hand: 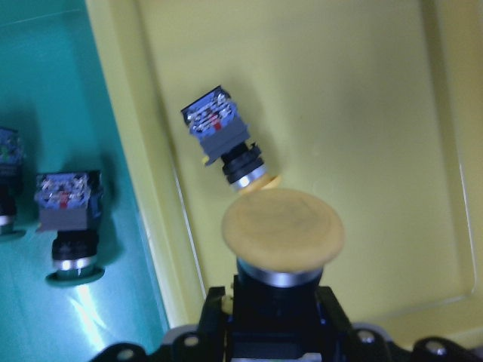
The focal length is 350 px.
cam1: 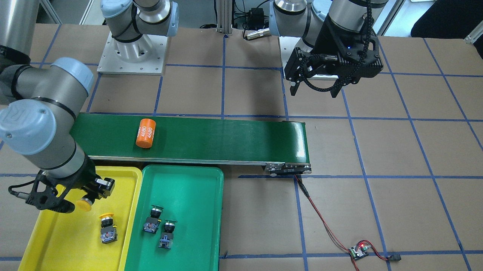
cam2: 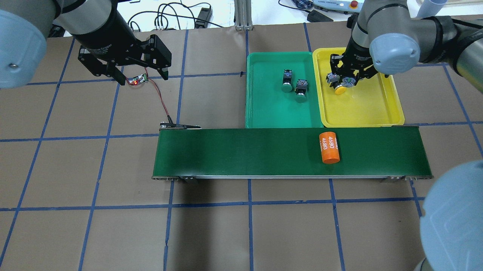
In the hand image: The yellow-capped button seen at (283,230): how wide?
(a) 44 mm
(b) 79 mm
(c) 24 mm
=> a
